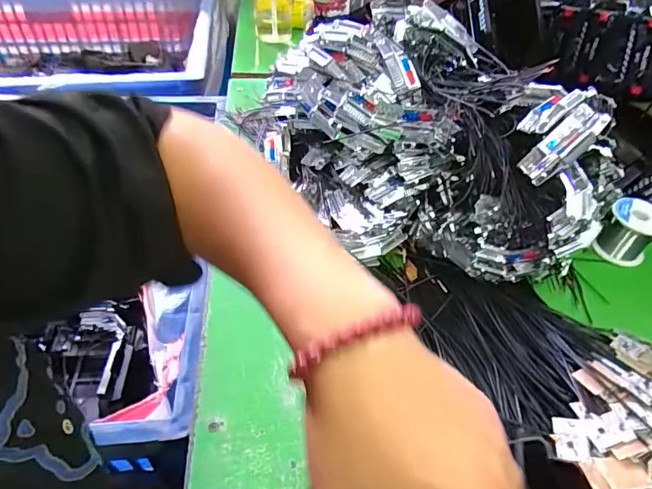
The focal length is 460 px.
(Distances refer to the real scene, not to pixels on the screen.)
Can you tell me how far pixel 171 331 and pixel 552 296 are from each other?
1.739ft

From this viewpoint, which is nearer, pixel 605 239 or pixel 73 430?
pixel 73 430

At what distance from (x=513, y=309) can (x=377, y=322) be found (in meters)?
0.356

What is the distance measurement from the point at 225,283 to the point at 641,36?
0.650 meters

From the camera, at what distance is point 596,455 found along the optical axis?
383 mm

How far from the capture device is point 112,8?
4.427 feet

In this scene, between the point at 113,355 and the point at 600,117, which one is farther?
the point at 113,355

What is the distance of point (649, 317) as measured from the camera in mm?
554

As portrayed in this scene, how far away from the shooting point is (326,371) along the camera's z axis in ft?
0.636

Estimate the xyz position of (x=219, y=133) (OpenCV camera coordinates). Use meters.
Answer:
(-0.071, -0.073, 0.298)

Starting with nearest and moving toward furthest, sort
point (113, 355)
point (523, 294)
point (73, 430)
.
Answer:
point (73, 430) < point (523, 294) < point (113, 355)

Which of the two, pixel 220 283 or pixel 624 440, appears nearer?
pixel 624 440

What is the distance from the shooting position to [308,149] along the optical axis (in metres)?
0.602

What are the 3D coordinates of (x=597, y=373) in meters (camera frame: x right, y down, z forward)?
(0.249, 0.118, 0.433)

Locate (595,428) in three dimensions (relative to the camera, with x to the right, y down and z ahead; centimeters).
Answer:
(22.4, 15.3, 39.4)

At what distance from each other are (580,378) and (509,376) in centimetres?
6.0

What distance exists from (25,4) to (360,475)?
1787 millimetres

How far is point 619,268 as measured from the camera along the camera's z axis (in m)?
0.586

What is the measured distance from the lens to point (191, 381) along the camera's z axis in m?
0.479

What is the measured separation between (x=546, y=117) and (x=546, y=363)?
25.3 centimetres

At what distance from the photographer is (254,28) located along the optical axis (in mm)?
1034

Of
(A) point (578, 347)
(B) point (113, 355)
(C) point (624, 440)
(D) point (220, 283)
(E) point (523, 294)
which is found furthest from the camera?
(B) point (113, 355)

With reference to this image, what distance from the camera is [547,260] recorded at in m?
0.487
